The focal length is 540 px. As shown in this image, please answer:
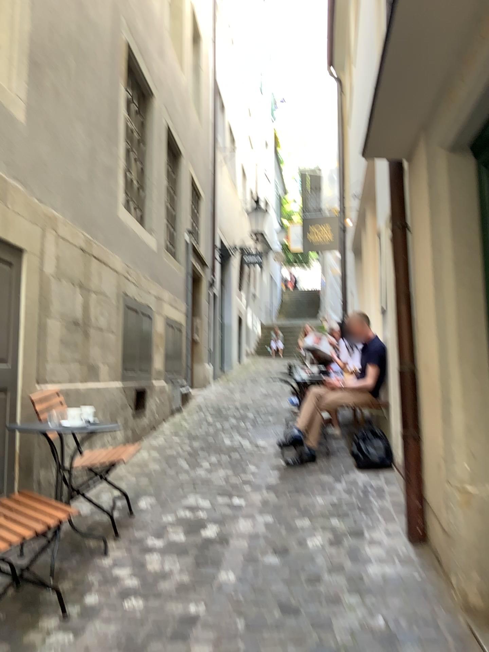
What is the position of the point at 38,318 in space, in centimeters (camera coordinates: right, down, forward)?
(-134, -4, 351)

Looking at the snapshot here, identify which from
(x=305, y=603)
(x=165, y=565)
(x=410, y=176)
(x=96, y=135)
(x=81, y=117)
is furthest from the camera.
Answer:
(x=96, y=135)

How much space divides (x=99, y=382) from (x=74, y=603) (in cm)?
235

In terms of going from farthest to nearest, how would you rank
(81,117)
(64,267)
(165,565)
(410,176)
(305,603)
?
1. (81,117)
2. (64,267)
3. (410,176)
4. (165,565)
5. (305,603)

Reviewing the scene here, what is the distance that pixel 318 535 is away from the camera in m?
3.31

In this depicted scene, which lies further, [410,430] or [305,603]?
[410,430]

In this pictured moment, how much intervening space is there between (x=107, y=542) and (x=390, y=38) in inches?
117

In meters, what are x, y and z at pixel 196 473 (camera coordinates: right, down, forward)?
(-0.43, 1.31, 4.74)

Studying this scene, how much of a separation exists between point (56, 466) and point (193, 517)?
113 cm

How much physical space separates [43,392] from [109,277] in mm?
2074

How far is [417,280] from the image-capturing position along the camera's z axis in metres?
3.09

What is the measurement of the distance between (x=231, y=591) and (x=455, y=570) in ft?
3.50

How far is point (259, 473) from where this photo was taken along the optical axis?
188 inches

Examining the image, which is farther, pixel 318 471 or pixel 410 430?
pixel 318 471

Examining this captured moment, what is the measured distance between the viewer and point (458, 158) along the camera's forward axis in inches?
99.5

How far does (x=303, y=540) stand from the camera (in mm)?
3258

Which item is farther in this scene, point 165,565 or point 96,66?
point 96,66

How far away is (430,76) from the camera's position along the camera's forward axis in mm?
2346

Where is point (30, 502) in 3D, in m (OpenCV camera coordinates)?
(-1.06, 0.87, 2.67)

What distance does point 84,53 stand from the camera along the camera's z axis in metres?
4.27

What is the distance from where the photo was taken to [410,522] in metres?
3.14

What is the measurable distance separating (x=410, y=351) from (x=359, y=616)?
148 centimetres

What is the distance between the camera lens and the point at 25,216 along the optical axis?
3344mm
